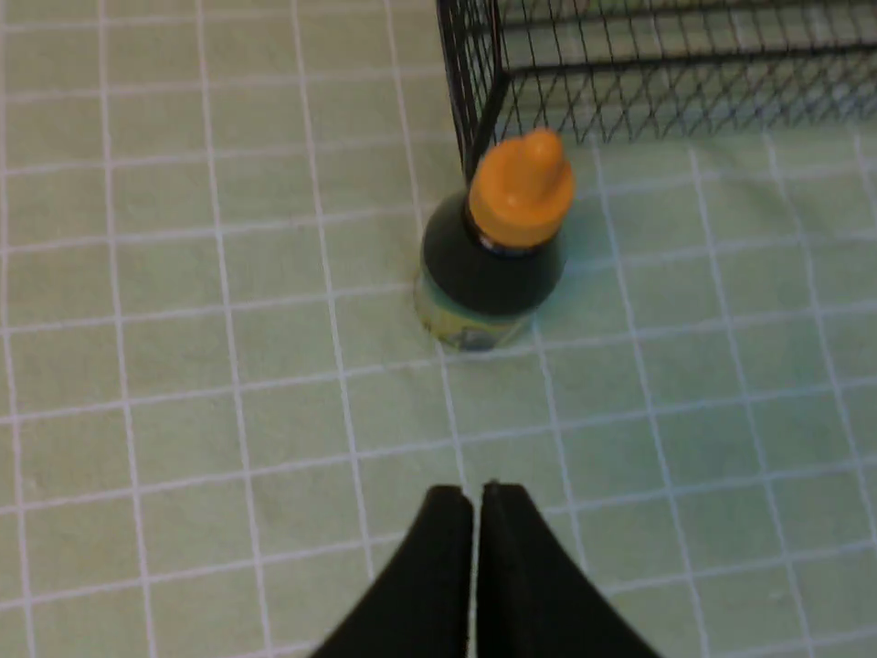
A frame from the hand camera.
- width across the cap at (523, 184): 0.03 m
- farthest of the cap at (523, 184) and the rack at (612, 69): the rack
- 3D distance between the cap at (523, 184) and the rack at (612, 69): 0.10 m
